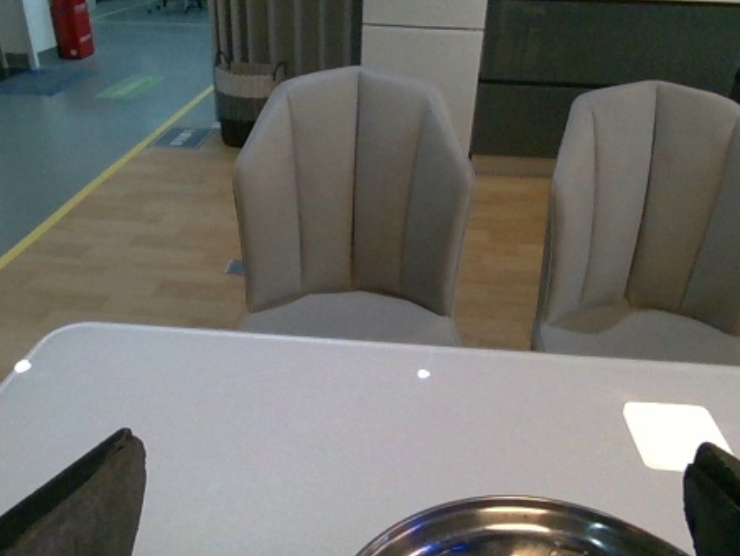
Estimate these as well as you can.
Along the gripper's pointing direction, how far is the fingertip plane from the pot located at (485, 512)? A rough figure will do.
approx. 20 cm
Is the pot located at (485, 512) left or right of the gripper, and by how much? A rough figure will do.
7 cm right
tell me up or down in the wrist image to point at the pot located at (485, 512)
down
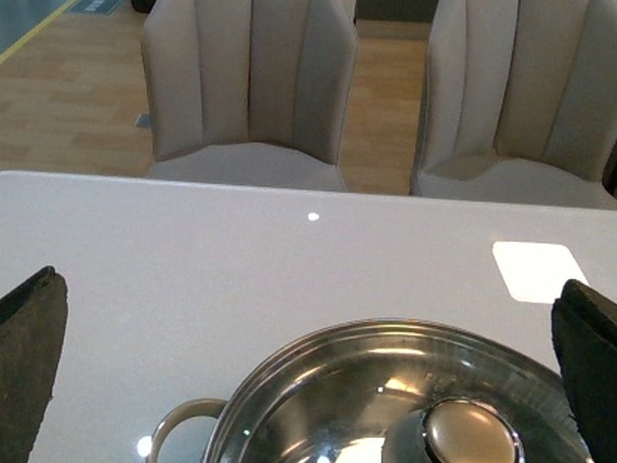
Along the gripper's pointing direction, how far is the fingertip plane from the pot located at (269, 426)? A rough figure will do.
approx. 15 cm
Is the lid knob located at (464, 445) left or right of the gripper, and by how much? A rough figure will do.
9 cm right
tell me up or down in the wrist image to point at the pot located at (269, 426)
down
